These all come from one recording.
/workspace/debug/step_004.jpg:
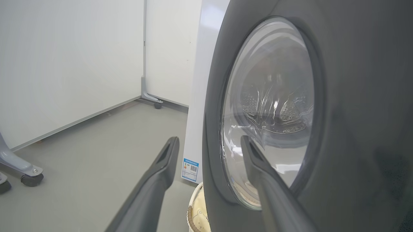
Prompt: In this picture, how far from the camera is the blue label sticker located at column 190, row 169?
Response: 64cm.

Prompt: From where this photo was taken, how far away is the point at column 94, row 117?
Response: 105cm.

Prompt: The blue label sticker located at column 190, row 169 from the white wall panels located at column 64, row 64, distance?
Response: 80cm.

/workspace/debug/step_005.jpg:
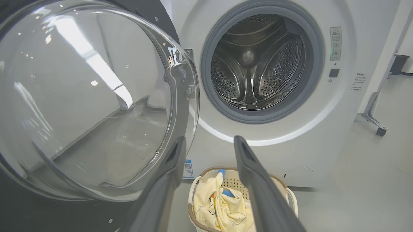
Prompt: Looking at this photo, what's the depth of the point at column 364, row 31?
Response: 34cm.

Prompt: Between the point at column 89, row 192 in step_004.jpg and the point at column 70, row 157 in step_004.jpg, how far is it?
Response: 25cm.

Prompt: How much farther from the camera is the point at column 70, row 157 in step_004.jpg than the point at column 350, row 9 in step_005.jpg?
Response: 38cm.

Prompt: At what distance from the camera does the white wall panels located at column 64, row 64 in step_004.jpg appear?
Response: 74cm.

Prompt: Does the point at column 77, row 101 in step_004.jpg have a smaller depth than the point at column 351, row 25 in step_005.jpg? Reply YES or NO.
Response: NO.

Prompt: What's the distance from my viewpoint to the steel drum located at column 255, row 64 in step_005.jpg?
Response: 46cm.

